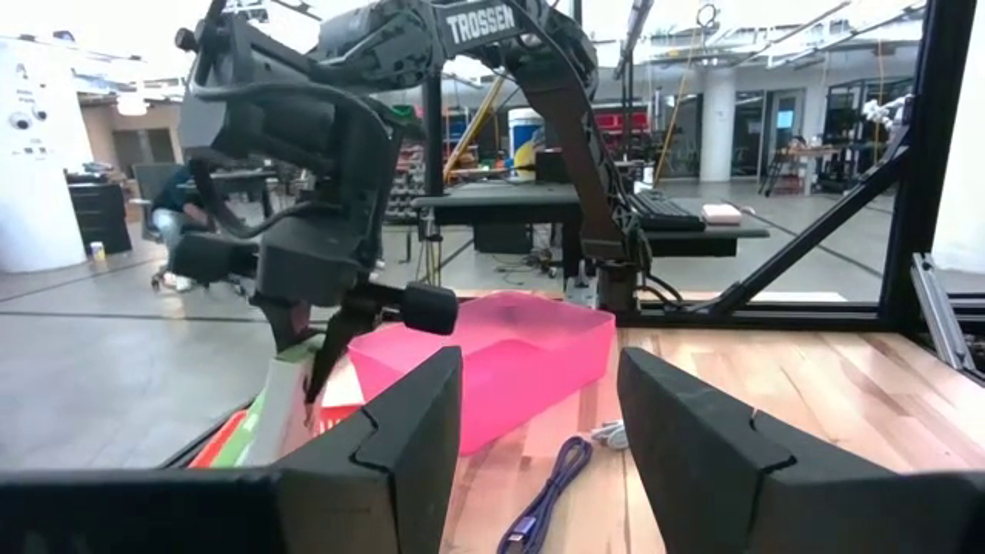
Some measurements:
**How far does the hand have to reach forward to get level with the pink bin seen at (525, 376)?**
32.7 centimeters along the approach axis.

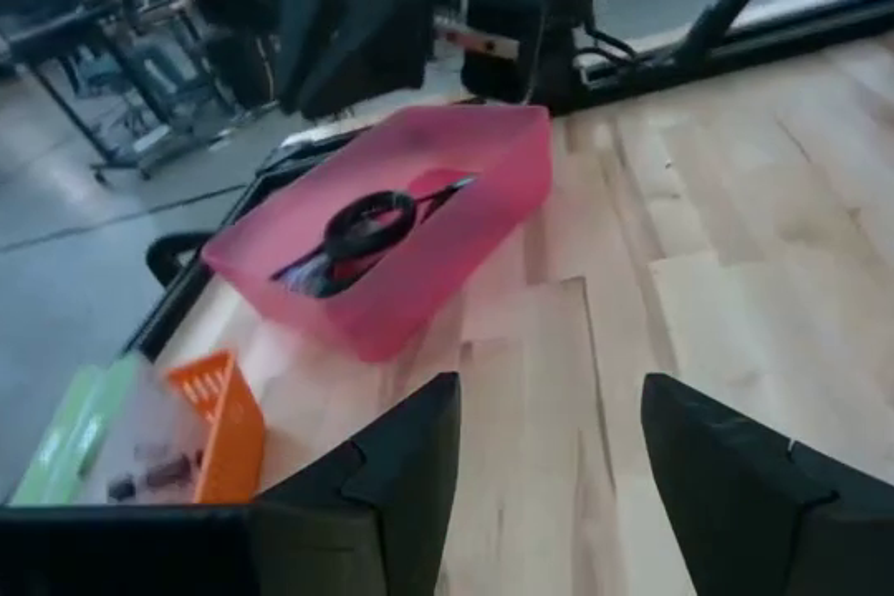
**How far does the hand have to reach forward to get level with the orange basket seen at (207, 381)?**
20.7 centimeters along the approach axis.

